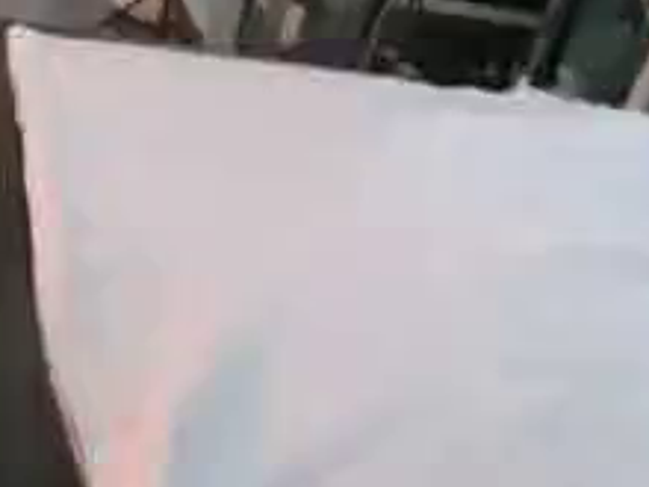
From where the picture was taken, point [441, 72] is about 433 cm away.
From where the picture was taken, point [635, 438] is about 36 cm away.
From where the picture was taken, point [36, 453] is about 27 cm away.
From where the picture was taken, point [154, 287] is about 37 cm away.
From where the picture was taken, point [166, 479] is about 26 cm away.
From where the picture was taken, point [508, 231] is about 51 cm away.
Relative to the camera, point [255, 476] sits at a depth of 28 cm.
Straight-line distance, point [36, 453] to point [154, 287]: 11 cm.
